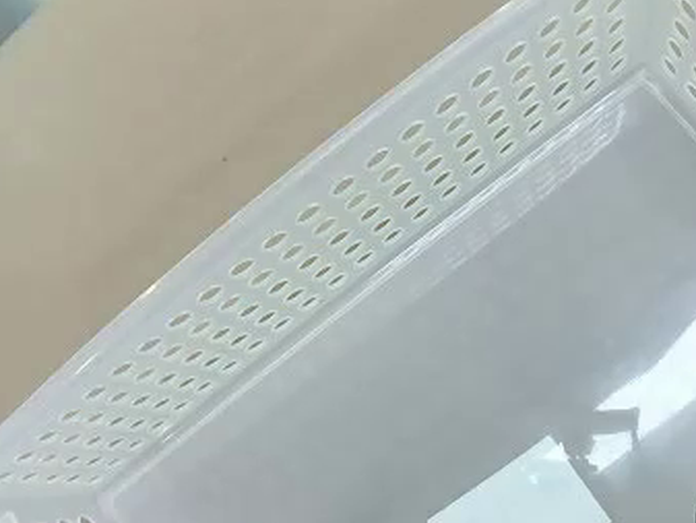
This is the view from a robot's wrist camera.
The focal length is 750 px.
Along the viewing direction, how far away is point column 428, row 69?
17.8cm.
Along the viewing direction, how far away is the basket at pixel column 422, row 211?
23.6cm.
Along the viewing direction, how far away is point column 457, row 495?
23.4cm.
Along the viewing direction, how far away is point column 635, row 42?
22.0cm.
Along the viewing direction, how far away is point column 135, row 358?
21.0cm.
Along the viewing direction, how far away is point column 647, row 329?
22.5cm.
